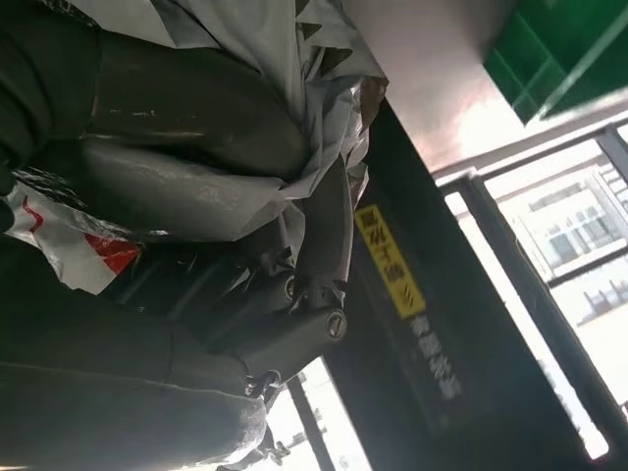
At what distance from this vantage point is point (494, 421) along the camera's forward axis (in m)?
0.23

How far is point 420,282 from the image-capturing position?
257mm

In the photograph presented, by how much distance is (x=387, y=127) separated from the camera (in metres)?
0.29

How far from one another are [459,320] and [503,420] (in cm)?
5.7

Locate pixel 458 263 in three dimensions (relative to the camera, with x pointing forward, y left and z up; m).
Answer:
(0.256, -0.087, -0.017)

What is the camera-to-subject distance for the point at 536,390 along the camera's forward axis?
23.1 cm

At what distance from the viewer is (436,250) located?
0.854 ft

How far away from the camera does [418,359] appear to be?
24.5cm

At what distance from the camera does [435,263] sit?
0.848 ft

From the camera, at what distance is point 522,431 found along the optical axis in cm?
22.6

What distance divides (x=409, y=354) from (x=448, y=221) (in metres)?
0.09

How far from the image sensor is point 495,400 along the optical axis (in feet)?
0.76

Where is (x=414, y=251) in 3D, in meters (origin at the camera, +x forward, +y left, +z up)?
(0.262, -0.062, -0.010)

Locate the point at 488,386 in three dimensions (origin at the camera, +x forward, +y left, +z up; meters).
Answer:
(0.235, -0.097, -0.084)
